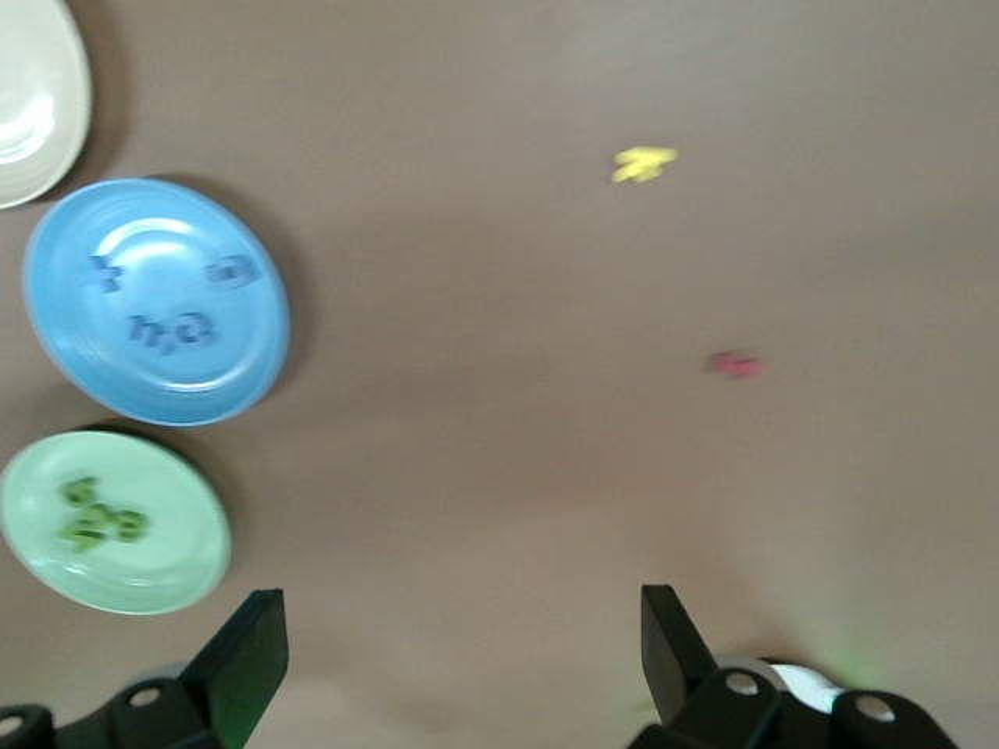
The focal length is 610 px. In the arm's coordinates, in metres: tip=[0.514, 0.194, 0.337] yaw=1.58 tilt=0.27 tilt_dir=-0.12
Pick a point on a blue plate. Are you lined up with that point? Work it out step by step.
Blue plate: pixel (158, 305)
Where the gripper would land: (499, 291)
Error right in the picture ~ -0.276 m
Error up in the picture ~ -0.005 m
Picture right, in the arm's axes = (cos(yaw), sin(yaw)) = (cos(1.58), sin(1.58)) = (-0.009, 1.000)
Picture up, in the arm's axes = (-sin(yaw), cos(yaw)) = (-1.000, -0.009)
Move = error right * picture right + error up * picture up = -0.276 * (-0.009, 1.000) + (-0.005) * (-1.000, -0.009) = (0.007, -0.276) m
Target = tip + move = (0.514, 0.194) + (0.007, -0.276) = (0.521, -0.082) m
Distance to move = sqrt(0.007**2 + (-0.276)**2) = 0.276 m
Lined up (within 0.02 m)? 0.276 >= 0.02, so no
